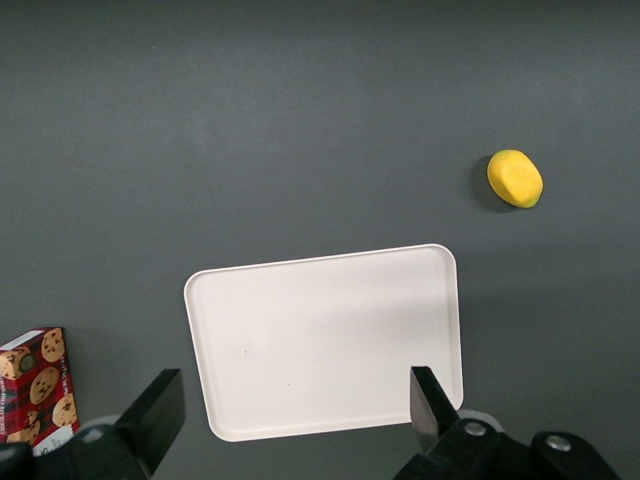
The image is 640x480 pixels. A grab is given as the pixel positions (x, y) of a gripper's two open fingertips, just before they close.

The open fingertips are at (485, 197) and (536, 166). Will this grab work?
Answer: Yes

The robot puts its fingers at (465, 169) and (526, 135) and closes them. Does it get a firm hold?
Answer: No

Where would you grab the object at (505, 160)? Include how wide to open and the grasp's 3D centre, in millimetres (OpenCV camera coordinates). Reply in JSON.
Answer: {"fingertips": [[485, 198], [535, 160]], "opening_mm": 80, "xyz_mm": [247, -86, 509]}

